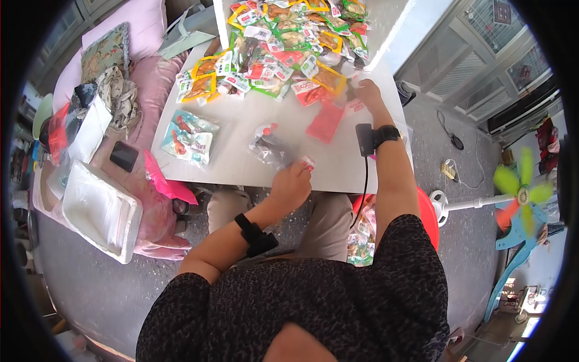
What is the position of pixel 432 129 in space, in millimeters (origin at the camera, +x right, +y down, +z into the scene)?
(1157, -424, 1137)

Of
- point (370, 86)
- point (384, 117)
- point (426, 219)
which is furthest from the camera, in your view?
point (426, 219)

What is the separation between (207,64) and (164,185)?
1.241 feet

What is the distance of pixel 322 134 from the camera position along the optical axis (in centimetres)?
46.2

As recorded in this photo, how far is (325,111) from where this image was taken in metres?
0.473

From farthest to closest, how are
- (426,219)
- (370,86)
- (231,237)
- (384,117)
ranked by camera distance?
(426,219)
(370,86)
(384,117)
(231,237)

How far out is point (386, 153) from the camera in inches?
13.44

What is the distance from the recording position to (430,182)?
1041mm

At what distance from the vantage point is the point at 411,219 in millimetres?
231

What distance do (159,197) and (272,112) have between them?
18.87 inches

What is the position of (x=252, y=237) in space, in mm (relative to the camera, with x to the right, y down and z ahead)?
(-77, 113, 358)

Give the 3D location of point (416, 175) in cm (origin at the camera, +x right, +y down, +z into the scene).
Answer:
(84.8, -3.8, 103.2)

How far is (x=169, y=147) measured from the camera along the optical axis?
417 millimetres

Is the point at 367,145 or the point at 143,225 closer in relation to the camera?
the point at 367,145

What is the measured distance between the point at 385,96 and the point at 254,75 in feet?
1.439

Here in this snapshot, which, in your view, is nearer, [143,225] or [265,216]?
[265,216]

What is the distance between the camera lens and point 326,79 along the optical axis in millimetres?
482

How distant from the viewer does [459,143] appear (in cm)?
112.9

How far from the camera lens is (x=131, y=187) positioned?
434mm

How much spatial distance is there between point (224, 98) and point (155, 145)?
0.242 m

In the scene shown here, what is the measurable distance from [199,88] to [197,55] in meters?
0.177

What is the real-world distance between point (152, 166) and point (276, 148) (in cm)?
35.3

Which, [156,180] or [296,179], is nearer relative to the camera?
[296,179]
